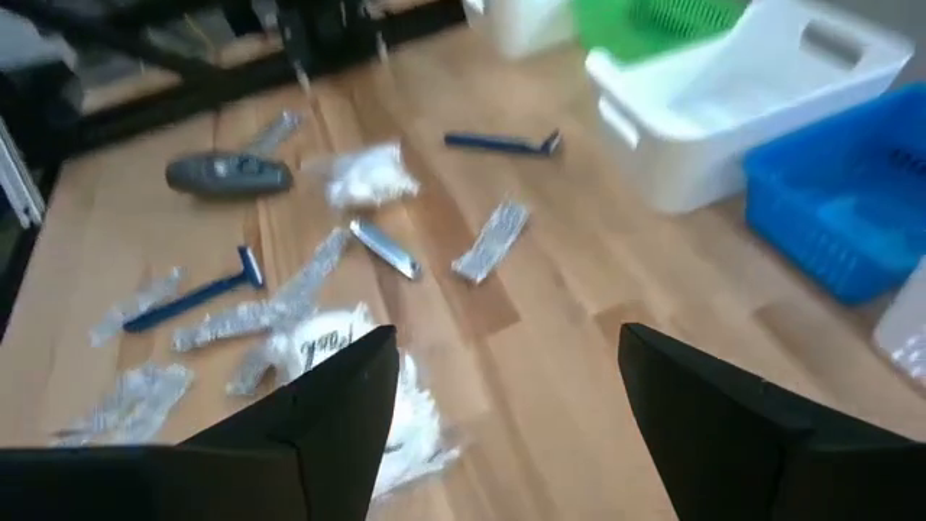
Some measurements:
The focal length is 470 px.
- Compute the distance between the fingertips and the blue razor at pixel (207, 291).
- 36.7 cm
